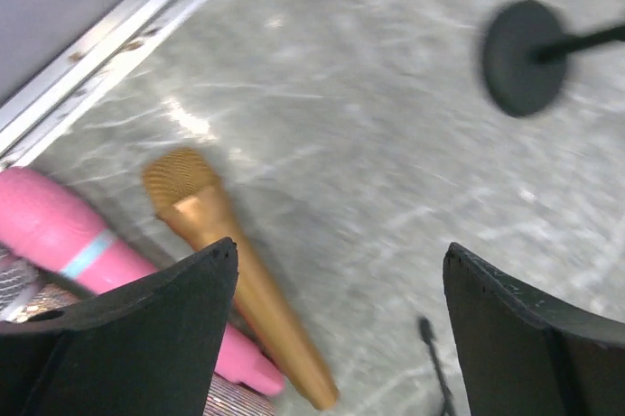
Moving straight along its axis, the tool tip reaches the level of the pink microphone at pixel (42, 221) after 5 cm.
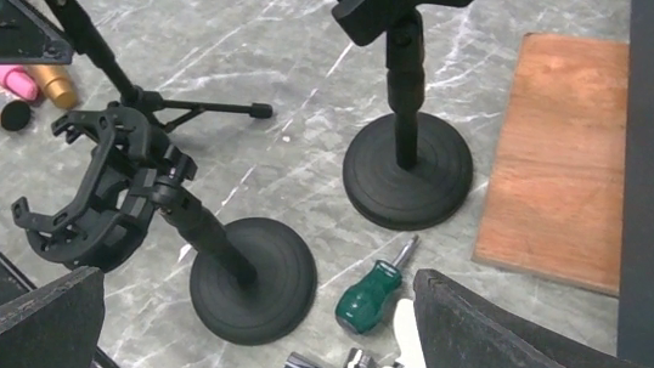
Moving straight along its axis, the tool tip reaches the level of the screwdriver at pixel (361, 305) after 12 cm.
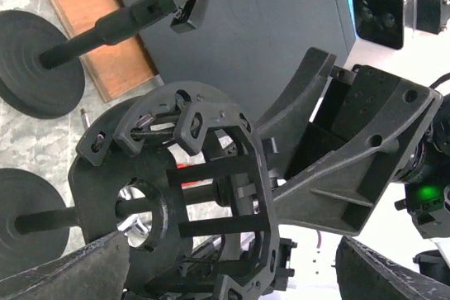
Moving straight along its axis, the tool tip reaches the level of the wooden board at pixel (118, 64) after 36 cm.
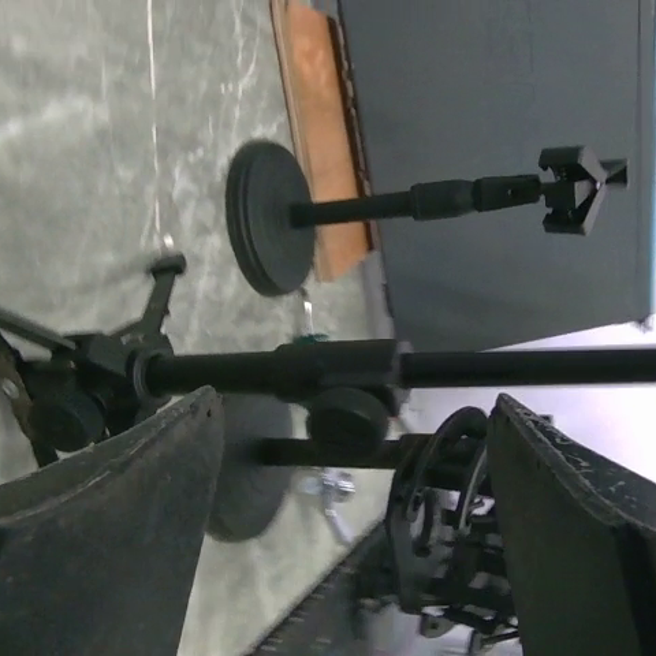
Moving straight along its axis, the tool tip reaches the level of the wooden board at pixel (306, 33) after 41 cm.
